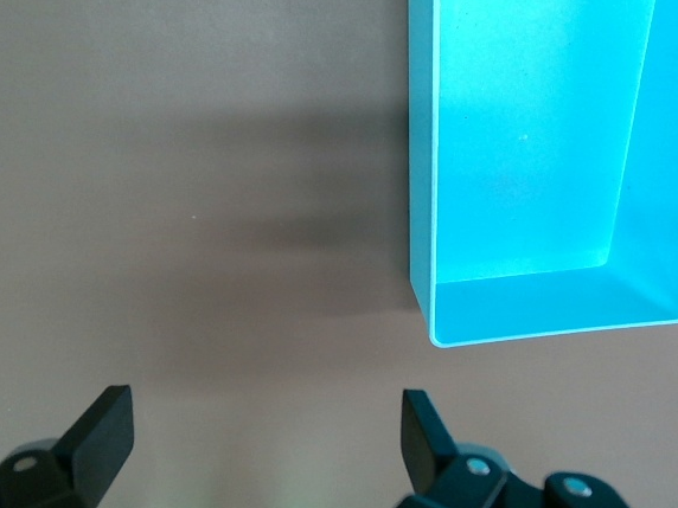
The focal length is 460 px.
[request] lateral offset of the blue box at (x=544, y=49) from the end effector's fingertips.
A. 23.9 cm left
B. 23.9 cm right
[reply] B. 23.9 cm right
[request] Does pointing the jaws straight at the blue box require an upward or a downward shift in the gripper camera image?
A. up
B. down
[reply] A. up
[request] How far ahead of the fingertips, in the direction they point, is the blue box?
A. 51.6 cm
B. 15.3 cm
C. 28.1 cm
D. 94.9 cm
[reply] C. 28.1 cm
